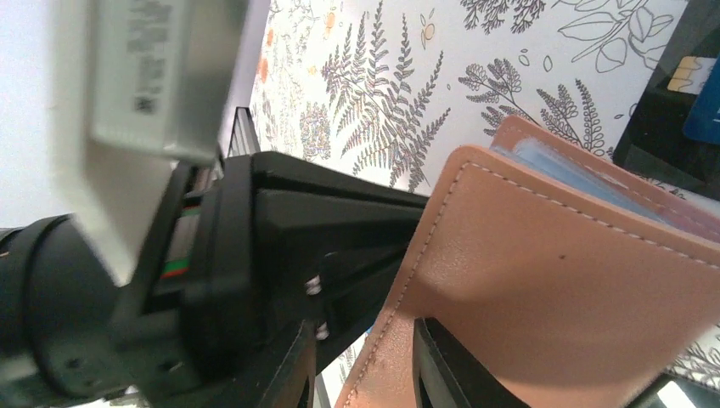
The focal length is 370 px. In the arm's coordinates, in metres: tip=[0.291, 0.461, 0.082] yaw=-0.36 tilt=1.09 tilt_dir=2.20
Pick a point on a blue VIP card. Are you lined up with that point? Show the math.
Blue VIP card: at (700, 129)
Going straight down, the gripper lands at: (368, 337)
Error right in the picture ≈ 0.049 m
Error up in the picture ≈ 0.052 m
Picture right, in the arm's axes = (cos(yaw), sin(yaw)) = (cos(-0.36), sin(-0.36)) = (0.936, -0.352)
Picture up, in the arm's axes = (-sin(yaw), cos(yaw)) = (0.352, 0.936)
Move = error right × picture right + error up × picture up = 0.049 × (0.936, -0.352) + 0.052 × (0.352, 0.936) = (0.064, 0.031) m
Goal = tip + move = (0.291, 0.461) + (0.064, 0.031) = (0.355, 0.492) m
Length of the move = √(0.064² + 0.031²) = 0.071 m
Lined up (within 0.02 m)? 0.071 ≥ 0.02, so no
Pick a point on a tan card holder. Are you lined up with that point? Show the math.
Tan card holder: at (568, 286)
Going straight down, the gripper lands at: (368, 337)
Error right in the picture ≈ 0.034 m
Error up in the picture ≈ 0.014 m
Picture right, in the arm's axes = (cos(yaw), sin(yaw)) = (cos(-0.36), sin(-0.36)) = (0.936, -0.352)
Picture up, in the arm's axes = (-sin(yaw), cos(yaw)) = (0.352, 0.936)
Move = error right × picture right + error up × picture up = 0.034 × (0.936, -0.352) + 0.014 × (0.352, 0.936) = (0.037, 0.001) m
Goal = tip + move = (0.291, 0.461) + (0.037, 0.001) = (0.328, 0.462) m
Length of the move = √(0.037² + 0.001²) = 0.037 m
Lined up (within 0.02 m)? 0.037 ≥ 0.02, so no
